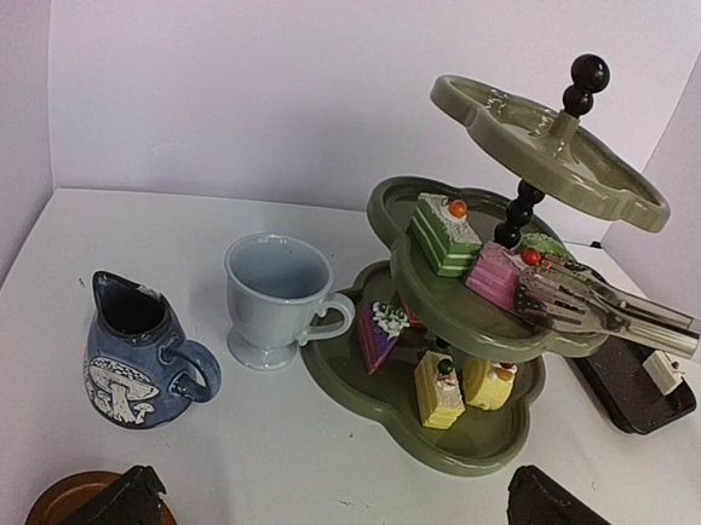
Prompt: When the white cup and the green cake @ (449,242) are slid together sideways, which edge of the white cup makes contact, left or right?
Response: right

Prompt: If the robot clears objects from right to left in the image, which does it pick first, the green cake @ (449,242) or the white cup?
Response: the green cake

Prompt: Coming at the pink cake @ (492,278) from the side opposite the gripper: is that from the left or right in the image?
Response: right

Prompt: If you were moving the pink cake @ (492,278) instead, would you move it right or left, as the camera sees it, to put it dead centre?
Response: left

